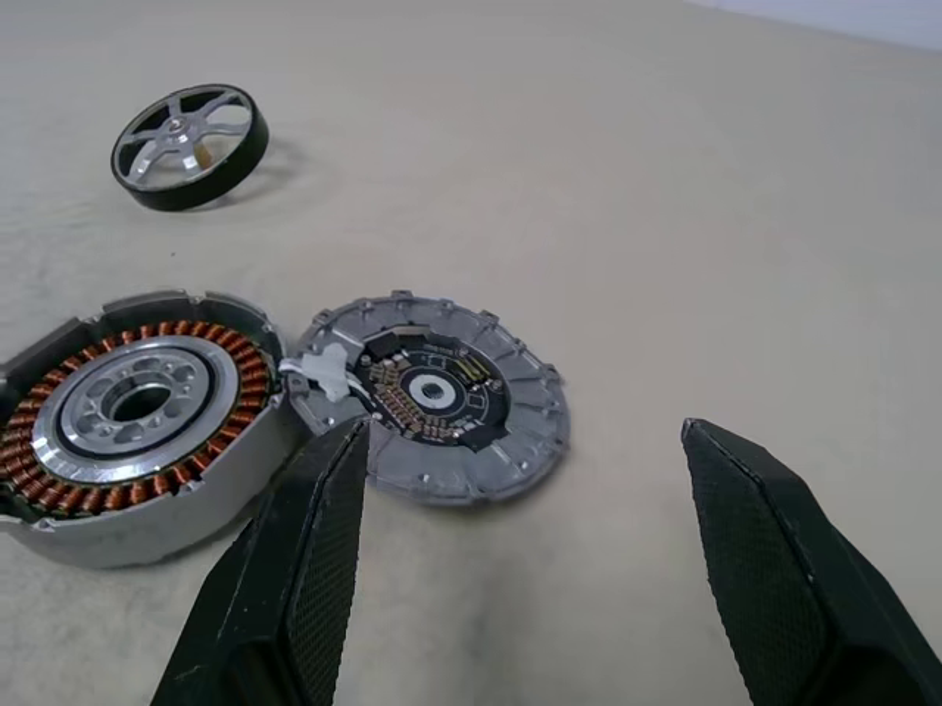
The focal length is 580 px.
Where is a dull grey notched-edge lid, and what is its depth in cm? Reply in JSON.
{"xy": [449, 471], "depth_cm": 14.6}
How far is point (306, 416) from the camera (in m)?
0.149
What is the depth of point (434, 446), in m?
0.151
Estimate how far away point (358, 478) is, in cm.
9.9
